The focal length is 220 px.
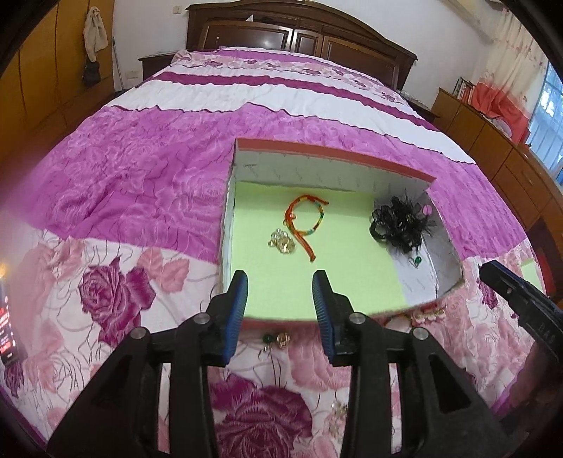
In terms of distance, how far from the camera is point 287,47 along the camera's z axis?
1284 millimetres

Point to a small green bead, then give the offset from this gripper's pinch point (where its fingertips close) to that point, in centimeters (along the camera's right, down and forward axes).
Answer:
(418,261), offset (18.7, 1.3, 11.0)

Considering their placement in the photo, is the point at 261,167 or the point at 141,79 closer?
the point at 261,167

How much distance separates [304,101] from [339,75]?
0.730 m

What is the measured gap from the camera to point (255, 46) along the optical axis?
1.265 m

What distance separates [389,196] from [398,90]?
1958 millimetres

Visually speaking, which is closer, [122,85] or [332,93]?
[332,93]

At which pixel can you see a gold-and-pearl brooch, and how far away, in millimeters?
(282, 243), 229 millimeters

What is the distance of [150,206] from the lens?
0.231 metres

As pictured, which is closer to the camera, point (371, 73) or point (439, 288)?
point (439, 288)

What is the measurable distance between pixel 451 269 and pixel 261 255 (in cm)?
24.5

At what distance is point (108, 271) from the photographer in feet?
0.538

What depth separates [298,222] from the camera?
25.3 centimetres

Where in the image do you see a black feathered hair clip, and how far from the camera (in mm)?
[399,224], 238 mm

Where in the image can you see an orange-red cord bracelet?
[305,221]

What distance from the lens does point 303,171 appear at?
24.0cm

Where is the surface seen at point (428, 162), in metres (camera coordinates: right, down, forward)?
(0.415, -0.173, 0.472)

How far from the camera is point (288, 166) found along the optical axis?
0.763 feet

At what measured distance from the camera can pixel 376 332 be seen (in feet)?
0.217

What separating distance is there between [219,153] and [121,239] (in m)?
0.190

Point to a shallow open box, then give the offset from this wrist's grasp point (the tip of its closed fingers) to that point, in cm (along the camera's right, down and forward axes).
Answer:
(331, 159), offset (5.9, -10.7, 9.4)

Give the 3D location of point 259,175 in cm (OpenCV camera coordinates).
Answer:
(-2.1, -5.6, 24.2)
